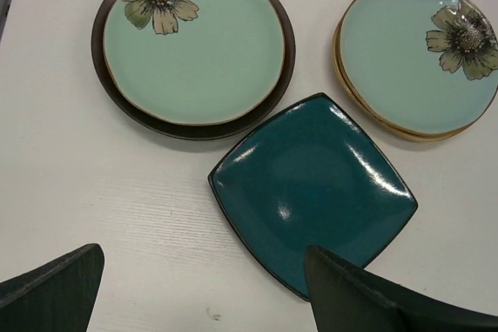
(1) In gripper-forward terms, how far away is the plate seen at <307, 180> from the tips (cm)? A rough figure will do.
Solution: 17 centimeters.
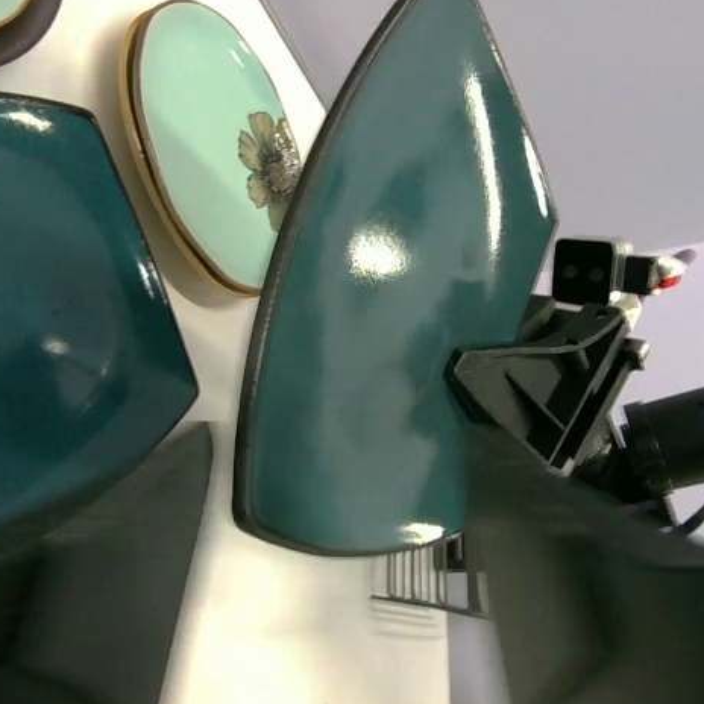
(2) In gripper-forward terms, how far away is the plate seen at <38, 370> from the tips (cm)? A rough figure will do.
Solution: 8 centimeters.
